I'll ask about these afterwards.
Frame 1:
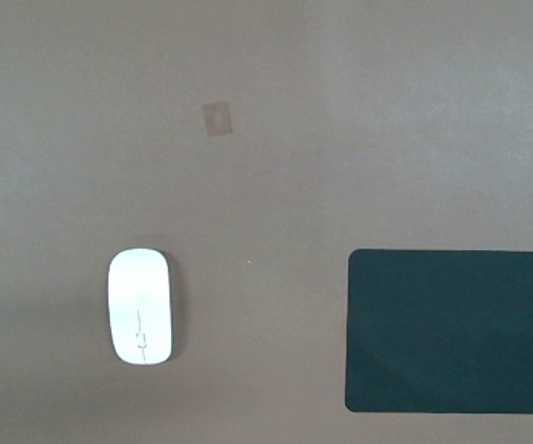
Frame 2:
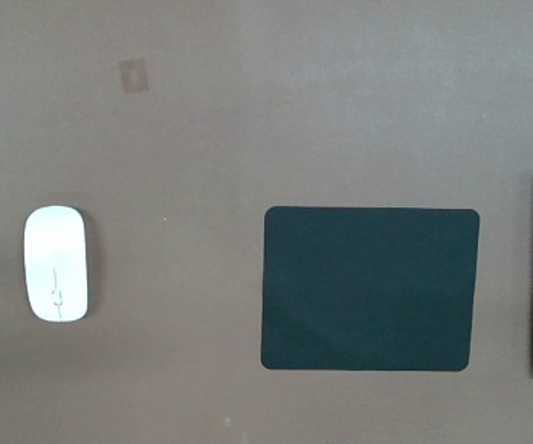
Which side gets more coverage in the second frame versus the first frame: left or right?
right
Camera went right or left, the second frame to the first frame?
left
